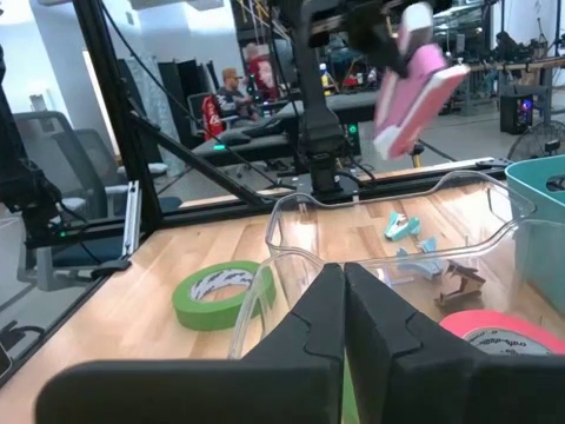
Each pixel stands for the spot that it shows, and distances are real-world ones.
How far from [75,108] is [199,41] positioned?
167.4 centimetres

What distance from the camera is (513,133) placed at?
3.979 m

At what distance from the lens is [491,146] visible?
3.507m

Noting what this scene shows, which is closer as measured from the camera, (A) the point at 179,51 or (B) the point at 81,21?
(B) the point at 81,21

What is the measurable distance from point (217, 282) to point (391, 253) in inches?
9.39

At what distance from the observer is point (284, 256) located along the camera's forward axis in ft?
1.133

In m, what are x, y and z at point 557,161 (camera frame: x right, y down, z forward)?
(0.310, -0.057, 0.408)

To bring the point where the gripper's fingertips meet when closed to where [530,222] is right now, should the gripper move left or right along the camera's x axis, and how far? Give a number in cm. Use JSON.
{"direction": "right", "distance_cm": 21.2}

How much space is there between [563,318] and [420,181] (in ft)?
1.515

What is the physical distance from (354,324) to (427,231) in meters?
0.523

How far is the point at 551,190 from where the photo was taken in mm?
420

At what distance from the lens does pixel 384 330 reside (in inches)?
2.63

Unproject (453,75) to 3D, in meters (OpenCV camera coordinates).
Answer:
(0.151, -0.120, 0.327)

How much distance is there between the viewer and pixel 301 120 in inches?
29.05

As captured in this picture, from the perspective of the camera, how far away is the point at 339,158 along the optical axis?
2.402ft

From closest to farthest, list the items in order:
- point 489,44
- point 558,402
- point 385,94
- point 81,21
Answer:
1. point 558,402
2. point 385,94
3. point 81,21
4. point 489,44

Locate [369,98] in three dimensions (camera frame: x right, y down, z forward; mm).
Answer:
(279, -363, 1209)

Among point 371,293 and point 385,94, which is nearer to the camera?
point 371,293

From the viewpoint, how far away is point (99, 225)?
826 millimetres

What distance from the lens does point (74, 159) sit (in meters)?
1.964

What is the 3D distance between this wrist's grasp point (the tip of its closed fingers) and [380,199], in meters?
0.645

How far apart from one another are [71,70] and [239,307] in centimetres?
460.7

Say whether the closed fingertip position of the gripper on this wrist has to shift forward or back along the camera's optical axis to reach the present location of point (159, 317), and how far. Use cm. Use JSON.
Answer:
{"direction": "forward", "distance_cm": 37.1}

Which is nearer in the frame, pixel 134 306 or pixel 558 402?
pixel 558 402

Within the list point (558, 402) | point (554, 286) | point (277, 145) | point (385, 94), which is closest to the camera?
point (558, 402)

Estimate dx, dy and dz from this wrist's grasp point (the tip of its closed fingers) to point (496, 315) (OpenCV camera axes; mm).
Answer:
(150, 62, 180)

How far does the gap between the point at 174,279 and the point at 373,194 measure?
0.409 metres
